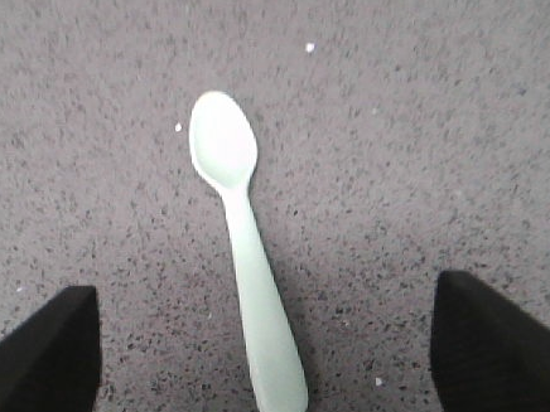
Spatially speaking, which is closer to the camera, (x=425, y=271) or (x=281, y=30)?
(x=425, y=271)

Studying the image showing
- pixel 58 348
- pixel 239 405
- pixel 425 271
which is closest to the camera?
pixel 58 348

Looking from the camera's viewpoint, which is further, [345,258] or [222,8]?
[222,8]

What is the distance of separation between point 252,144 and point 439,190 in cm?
9.7

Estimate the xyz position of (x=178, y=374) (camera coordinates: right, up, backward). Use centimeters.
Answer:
(-4.3, -7.5, -28.4)

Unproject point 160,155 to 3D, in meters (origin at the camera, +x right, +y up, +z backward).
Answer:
(-0.060, 0.026, -0.326)

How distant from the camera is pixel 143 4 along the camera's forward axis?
0.37m

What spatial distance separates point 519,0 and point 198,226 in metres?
0.23

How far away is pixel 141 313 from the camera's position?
295 millimetres

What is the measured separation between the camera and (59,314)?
101 mm

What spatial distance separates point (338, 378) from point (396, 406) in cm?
2.7

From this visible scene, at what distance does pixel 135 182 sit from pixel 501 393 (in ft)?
0.82

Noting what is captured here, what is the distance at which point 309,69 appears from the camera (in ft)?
1.14

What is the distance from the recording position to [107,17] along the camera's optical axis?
36.3 cm

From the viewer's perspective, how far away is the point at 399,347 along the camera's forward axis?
11.35 inches

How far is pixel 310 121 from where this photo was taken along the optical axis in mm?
334

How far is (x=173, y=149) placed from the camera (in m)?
0.33

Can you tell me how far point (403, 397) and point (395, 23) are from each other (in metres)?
0.20

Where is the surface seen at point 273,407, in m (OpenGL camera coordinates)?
(-0.001, -0.085, -0.273)

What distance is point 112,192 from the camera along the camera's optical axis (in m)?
0.32

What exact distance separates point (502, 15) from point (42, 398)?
34.2 cm

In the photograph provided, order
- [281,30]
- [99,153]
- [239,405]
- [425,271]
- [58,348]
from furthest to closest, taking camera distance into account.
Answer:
[281,30]
[99,153]
[425,271]
[239,405]
[58,348]

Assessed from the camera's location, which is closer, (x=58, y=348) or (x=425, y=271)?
(x=58, y=348)
